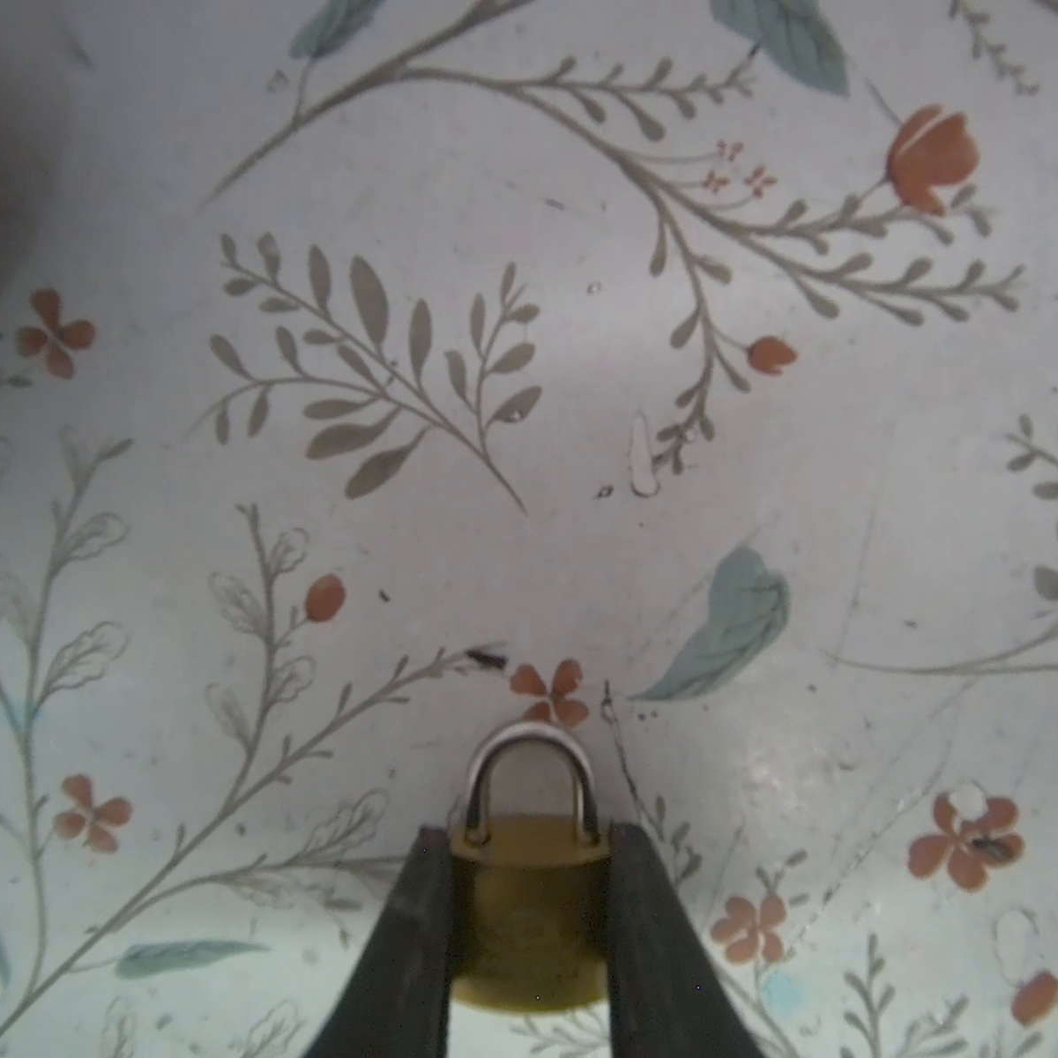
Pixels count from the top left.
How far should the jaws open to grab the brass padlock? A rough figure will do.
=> 21 mm
